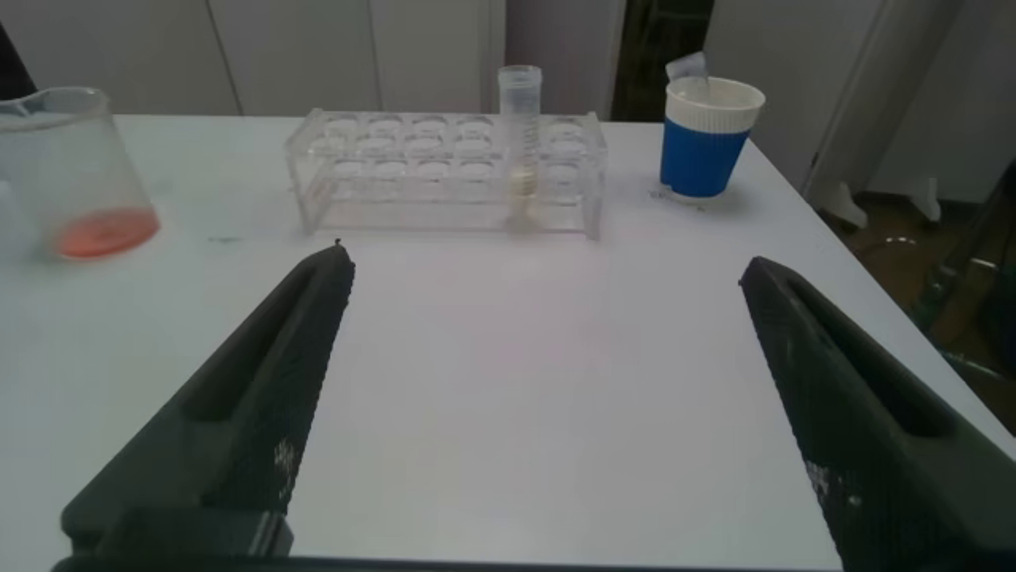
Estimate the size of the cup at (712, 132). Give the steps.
True size ≈ 10.1 cm
Edges: (707, 199), (717, 79)
Apparent size = √((717 - 707)² + (199 - 79)²) = 120 px
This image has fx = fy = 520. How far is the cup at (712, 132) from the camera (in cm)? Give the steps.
Depth = focal length × true size / apparent size = 520 × 10.1 / 120 = 43.8 cm
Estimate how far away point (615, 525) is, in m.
0.24
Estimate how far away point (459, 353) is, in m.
0.32
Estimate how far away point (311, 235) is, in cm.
41.5
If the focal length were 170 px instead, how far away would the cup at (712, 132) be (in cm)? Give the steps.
Depth = focal length × true size / apparent size = 170 × 10.1 / 120 = 14.3 cm
